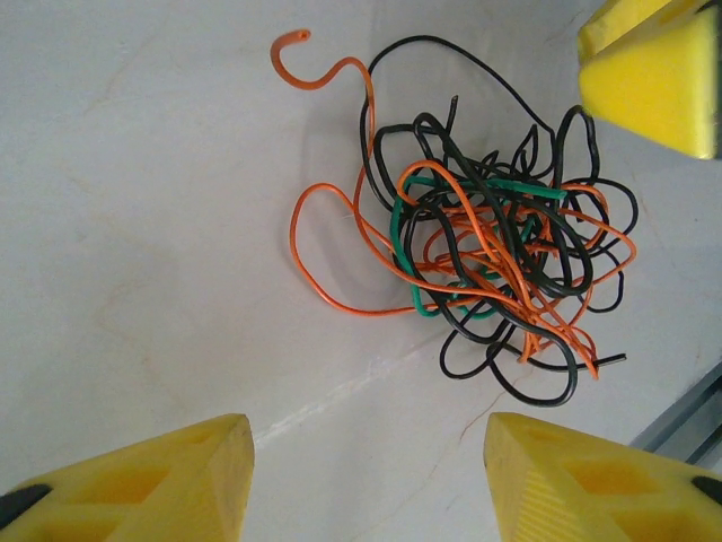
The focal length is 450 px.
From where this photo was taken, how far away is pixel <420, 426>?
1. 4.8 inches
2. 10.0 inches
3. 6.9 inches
3
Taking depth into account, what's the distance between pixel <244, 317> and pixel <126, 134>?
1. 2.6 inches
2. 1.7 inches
1
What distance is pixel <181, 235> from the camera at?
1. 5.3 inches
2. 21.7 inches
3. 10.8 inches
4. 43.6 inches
1
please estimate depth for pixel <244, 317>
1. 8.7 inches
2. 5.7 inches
2
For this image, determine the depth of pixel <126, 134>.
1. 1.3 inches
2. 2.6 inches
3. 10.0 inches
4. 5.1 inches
4
